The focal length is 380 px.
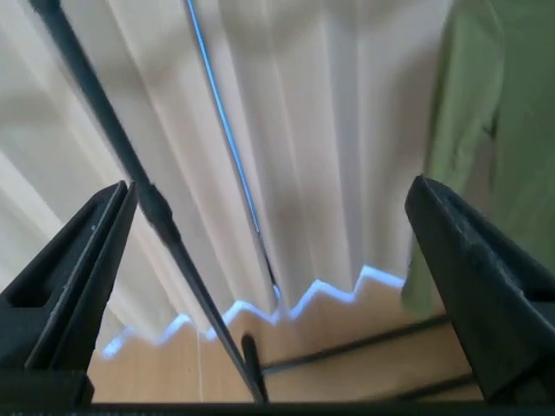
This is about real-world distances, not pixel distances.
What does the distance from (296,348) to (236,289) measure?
26.4 centimetres

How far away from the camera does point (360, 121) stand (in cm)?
65.0

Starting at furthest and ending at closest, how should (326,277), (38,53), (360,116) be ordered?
(326,277)
(360,116)
(38,53)

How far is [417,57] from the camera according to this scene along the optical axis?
1.923ft

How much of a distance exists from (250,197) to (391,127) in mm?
274

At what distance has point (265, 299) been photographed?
96.7 cm

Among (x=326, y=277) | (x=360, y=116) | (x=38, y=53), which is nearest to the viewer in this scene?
(x=38, y=53)

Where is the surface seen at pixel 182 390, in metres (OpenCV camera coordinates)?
(-0.265, 0.508, 1.031)

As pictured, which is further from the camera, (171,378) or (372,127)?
(171,378)

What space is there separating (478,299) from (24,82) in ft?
1.832

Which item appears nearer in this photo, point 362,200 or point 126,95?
point 126,95

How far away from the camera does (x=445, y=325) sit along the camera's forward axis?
1.060m

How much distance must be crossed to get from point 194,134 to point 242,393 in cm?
75.2

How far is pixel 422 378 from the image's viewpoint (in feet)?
3.219

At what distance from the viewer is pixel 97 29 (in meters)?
0.455

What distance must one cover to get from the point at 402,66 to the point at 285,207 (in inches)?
12.76

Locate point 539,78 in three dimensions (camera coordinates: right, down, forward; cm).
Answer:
(26.7, -13.3, 40.9)

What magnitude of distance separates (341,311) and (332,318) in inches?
1.37

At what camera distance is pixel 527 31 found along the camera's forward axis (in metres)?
0.388

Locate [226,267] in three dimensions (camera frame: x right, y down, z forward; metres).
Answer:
(-0.120, 0.138, 0.877)

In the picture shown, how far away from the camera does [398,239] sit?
96.5 centimetres

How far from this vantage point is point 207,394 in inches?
40.24

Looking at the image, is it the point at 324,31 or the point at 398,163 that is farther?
the point at 398,163
